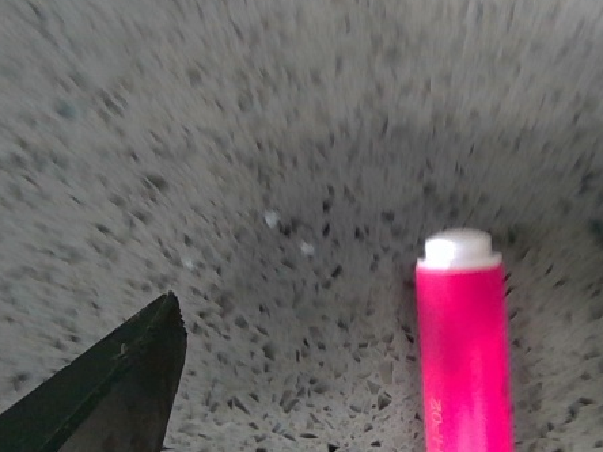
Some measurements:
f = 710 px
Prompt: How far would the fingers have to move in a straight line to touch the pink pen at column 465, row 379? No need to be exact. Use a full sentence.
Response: Measured at the fingertips, my distance to the pink pen at column 465, row 379 is 0.02m.

